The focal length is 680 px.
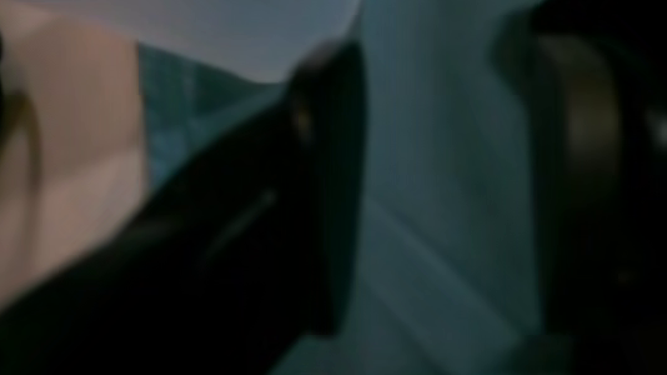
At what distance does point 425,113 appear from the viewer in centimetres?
24.6

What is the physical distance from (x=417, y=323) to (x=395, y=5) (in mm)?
118

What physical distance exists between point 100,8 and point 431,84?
0.354 feet

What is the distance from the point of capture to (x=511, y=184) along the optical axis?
0.745 ft

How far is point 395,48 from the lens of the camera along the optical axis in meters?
0.253

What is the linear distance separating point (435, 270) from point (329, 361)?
5.9cm

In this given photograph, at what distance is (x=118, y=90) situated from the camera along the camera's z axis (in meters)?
0.335

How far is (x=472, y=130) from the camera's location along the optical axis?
0.772 ft

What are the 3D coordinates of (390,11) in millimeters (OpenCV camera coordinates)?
(22, -66, 254)

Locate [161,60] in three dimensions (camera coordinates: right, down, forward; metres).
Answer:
(-0.073, -0.056, 0.317)

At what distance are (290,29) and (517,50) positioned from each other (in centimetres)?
8.2

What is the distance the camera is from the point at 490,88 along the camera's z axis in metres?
0.231

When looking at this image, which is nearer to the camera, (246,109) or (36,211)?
(246,109)

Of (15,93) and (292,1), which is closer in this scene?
(292,1)

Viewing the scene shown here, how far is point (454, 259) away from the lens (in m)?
0.240

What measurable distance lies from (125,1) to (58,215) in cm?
17.7

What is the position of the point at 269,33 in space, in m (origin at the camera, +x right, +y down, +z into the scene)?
(-0.021, -0.054, 0.245)

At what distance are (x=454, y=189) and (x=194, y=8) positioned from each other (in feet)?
0.342

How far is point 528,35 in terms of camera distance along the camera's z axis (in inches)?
8.78

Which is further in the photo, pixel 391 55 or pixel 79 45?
pixel 79 45

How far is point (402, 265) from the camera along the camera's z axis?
252 mm
